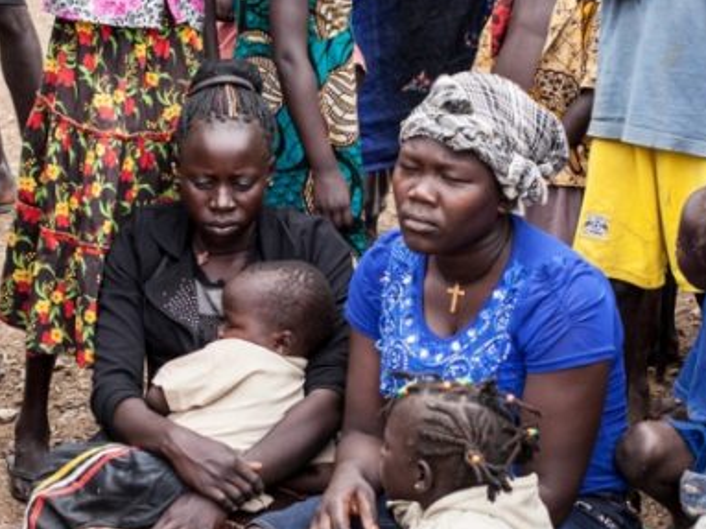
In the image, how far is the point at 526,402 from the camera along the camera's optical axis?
367 centimetres

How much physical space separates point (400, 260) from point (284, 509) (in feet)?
1.86

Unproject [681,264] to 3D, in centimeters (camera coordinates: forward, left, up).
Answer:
(402, -69, 0)

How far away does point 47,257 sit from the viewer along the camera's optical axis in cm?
457

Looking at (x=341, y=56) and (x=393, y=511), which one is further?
(x=341, y=56)

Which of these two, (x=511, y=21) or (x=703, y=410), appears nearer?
(x=703, y=410)

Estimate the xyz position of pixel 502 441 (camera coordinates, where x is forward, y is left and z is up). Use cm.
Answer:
(348, -27, -33)

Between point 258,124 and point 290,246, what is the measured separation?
29 centimetres

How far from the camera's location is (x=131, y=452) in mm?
3993

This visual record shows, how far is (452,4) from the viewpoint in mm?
5705

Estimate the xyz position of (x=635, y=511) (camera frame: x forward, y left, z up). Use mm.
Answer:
(3940, -587, -515)

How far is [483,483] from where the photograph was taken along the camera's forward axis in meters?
3.46

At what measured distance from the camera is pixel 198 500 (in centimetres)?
392

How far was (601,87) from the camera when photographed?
4.73 metres

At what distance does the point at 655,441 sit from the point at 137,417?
1099 mm

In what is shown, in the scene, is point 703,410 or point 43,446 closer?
point 703,410

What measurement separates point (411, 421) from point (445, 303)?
1.41 feet

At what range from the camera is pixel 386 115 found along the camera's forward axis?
5.73 m

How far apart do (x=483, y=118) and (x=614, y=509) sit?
0.84m

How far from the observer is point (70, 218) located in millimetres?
4541

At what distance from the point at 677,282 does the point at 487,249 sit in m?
1.51
